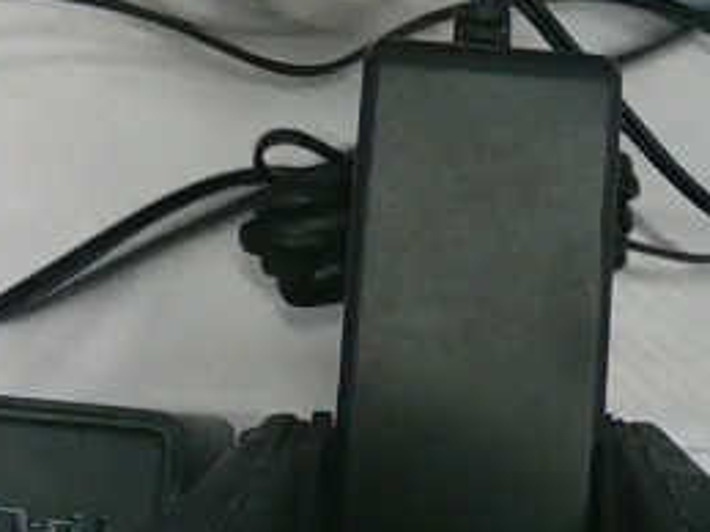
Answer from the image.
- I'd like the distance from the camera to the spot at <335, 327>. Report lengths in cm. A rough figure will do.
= 20
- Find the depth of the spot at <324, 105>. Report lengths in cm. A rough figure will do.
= 21
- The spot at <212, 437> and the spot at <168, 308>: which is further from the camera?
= spot at <168, 308>
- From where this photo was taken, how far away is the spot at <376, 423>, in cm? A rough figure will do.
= 13
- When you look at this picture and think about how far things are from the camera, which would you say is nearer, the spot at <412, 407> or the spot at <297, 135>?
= spot at <412, 407>
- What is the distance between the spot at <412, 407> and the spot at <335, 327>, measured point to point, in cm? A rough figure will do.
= 8
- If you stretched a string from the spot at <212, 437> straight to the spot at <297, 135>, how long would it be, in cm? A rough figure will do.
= 8
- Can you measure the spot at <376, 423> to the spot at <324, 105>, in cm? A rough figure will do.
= 9
